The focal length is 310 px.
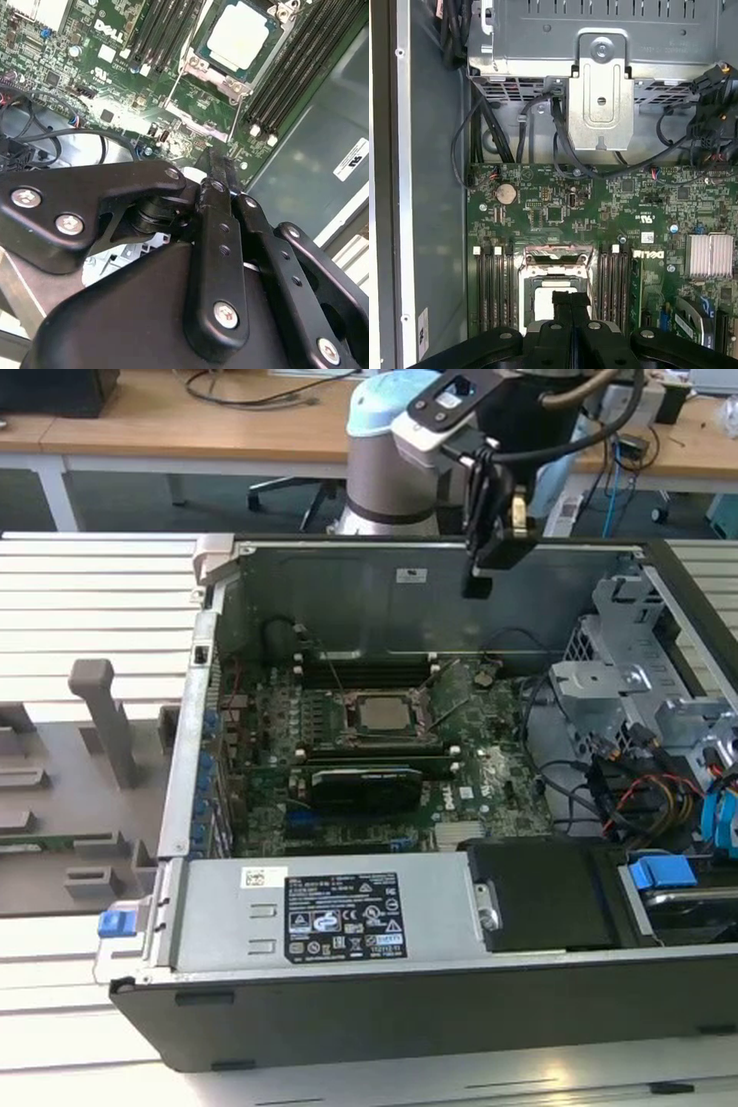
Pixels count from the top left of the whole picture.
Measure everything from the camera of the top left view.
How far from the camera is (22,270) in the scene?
66 mm

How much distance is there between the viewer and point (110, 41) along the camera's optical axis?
27.2cm

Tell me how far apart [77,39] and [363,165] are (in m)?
0.252

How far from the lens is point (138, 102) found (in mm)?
295

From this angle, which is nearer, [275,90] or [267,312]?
[267,312]

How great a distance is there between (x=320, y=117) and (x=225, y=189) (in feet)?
0.602

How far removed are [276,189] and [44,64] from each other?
0.244 meters

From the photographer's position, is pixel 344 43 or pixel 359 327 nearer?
pixel 359 327

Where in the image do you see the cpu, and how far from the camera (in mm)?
(245,34), 260 mm

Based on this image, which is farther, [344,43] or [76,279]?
[344,43]

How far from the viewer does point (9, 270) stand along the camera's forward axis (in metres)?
0.068

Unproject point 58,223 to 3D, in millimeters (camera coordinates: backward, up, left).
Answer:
(-69, -9, 28)

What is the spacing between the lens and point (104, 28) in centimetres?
26.8

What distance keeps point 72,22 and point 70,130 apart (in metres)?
0.095

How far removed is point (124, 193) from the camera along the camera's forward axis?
0.303ft

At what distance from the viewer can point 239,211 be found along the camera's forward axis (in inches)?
4.87

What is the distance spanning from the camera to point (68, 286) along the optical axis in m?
0.068

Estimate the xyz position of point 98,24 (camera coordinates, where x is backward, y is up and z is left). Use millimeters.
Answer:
(-266, 141, 76)
